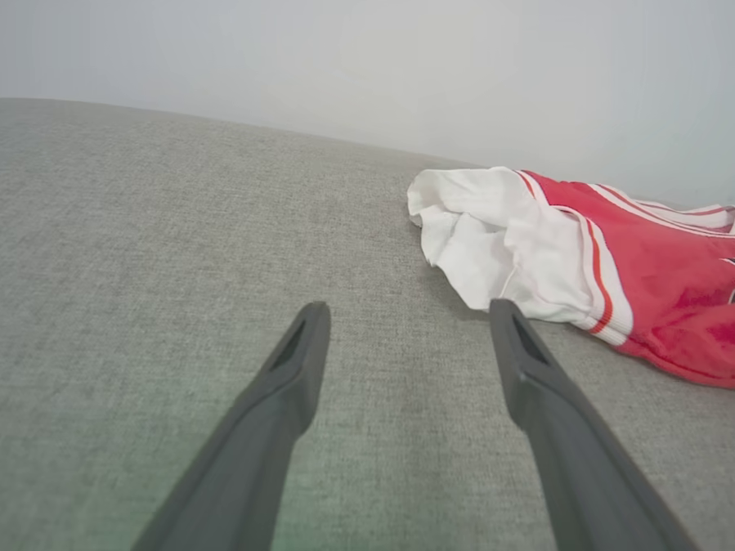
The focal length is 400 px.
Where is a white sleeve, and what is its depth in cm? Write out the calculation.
Location: (499, 239)
Endpoints: (422, 227), (582, 253)
Size in the image = sqrt((582 - 422)^2 + (253 - 227)^2) = 162 px
Actual size: about 8.3 cm
Distance = focal length * actual size / size in the image = 400 * 8.3 / 162 = 20.5 cm
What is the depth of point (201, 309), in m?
0.155
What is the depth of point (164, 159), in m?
0.237
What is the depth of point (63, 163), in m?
0.217
